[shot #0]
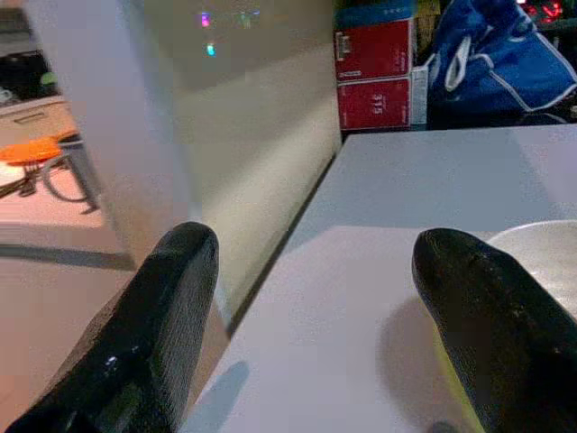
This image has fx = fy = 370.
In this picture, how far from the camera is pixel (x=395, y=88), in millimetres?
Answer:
767 millimetres
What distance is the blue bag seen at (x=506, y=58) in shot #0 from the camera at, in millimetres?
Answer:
739 millimetres
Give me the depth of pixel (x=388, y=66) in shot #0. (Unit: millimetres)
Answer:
752 millimetres
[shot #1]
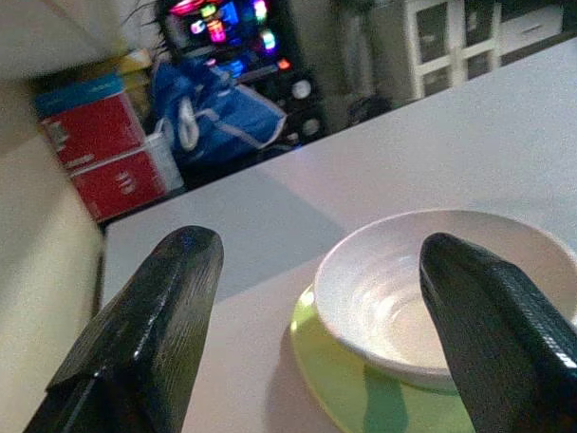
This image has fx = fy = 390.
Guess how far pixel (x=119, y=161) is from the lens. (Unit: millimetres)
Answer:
740 millimetres
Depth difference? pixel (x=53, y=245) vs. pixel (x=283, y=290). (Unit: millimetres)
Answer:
120 millimetres
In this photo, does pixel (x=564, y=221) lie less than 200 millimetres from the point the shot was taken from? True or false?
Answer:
false
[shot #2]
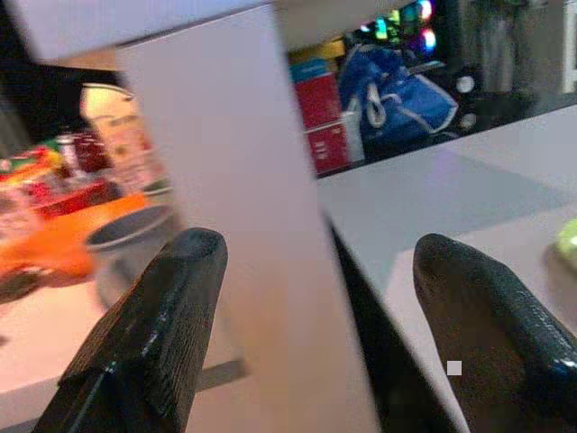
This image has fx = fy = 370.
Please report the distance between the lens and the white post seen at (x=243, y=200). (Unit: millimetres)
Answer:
245 millimetres
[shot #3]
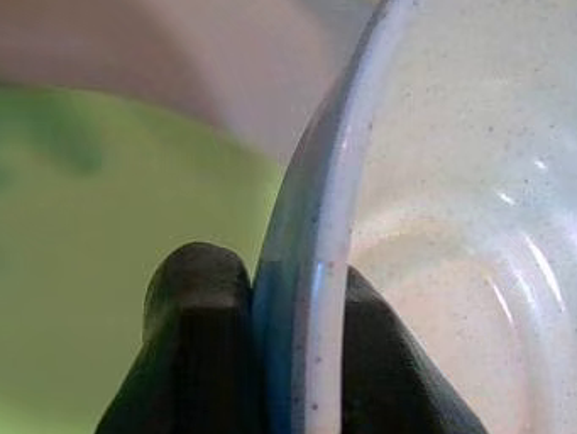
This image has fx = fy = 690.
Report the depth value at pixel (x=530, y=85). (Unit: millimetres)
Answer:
152 millimetres
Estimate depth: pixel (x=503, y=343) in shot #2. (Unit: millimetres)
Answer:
63 millimetres
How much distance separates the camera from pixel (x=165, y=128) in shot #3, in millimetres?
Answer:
261 millimetres
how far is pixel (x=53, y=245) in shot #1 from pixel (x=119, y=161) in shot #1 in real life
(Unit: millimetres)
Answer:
274 millimetres
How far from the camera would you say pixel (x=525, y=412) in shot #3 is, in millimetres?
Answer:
168 millimetres
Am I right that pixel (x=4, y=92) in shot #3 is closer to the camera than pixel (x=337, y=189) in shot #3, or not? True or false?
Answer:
false
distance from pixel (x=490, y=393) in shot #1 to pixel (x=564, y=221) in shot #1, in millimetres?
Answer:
367 millimetres
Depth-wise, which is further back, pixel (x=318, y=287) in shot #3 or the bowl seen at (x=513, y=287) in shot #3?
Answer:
the bowl seen at (x=513, y=287) in shot #3
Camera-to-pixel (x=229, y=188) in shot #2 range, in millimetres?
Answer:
240 millimetres
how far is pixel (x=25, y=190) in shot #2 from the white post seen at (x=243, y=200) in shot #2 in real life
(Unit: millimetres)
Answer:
582 millimetres
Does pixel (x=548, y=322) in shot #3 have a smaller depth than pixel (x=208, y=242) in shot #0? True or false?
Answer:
false
